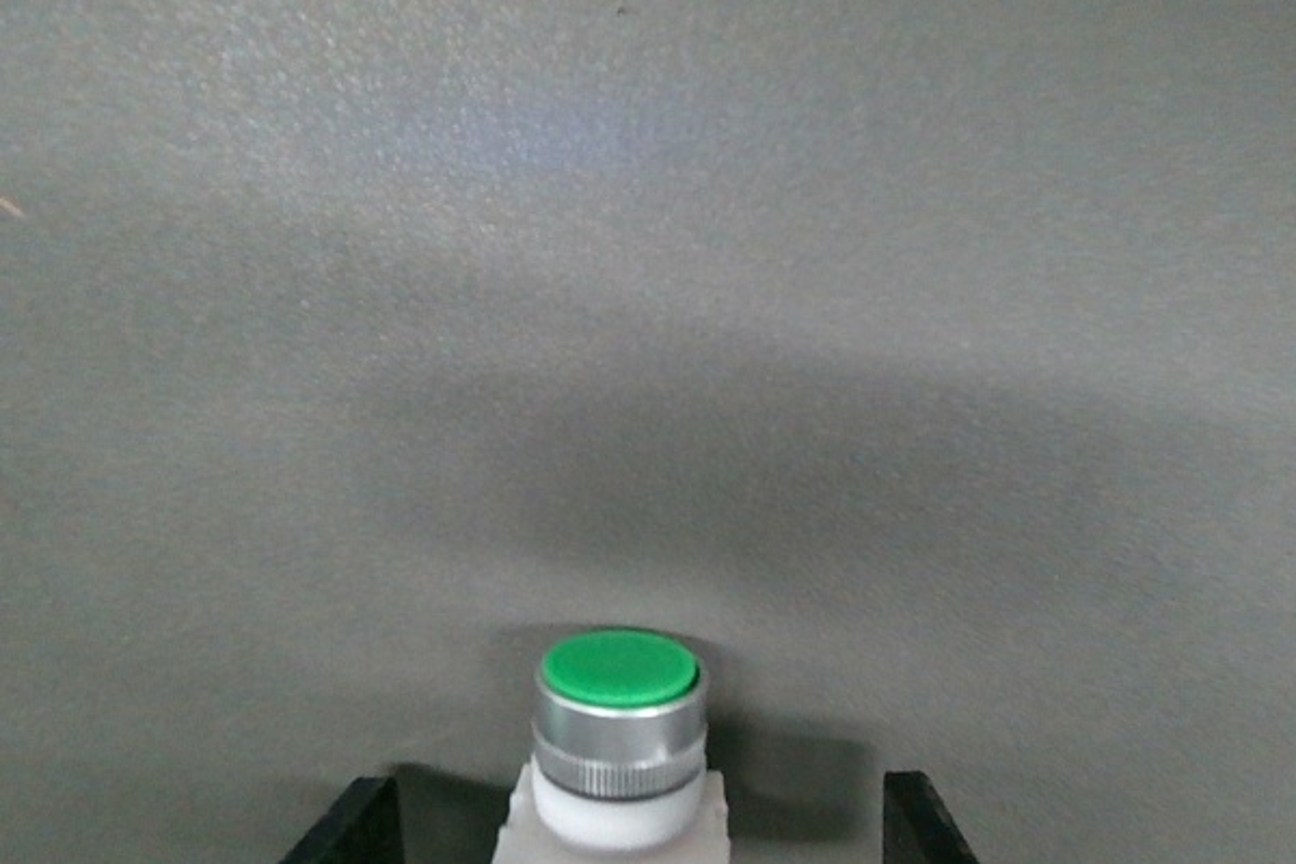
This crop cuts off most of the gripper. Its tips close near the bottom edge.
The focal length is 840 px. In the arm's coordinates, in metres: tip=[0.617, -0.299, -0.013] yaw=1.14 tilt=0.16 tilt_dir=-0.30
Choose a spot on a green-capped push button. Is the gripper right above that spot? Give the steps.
Green-capped push button: pixel (614, 819)
Spot straight below the gripper: (645, 831)
Offset right in the image ≈ -0.003 m
Offset up in the image ≈ 0.026 m
Image right, in the arm's axes = (cos(yaw), sin(yaw)) = (cos(1.14), sin(1.14)) = (0.418, 0.909)
Image up, in the arm's axes = (-sin(yaw), cos(yaw)) = (-0.909, 0.418)
Move = offset right × image right + offset up × image up = -0.003 × (0.418, 0.909) + 0.026 × (-0.909, 0.418) = (-0.025, 0.008) m
Target = tip + move = (0.617, -0.299) + (-0.025, 0.008) = (0.592, -0.291) m
Distance to move = √((-0.025)² + 0.008²) = 0.026 m
Lined up (within 0.02 m)? 0.026 ≥ 0.02, so no
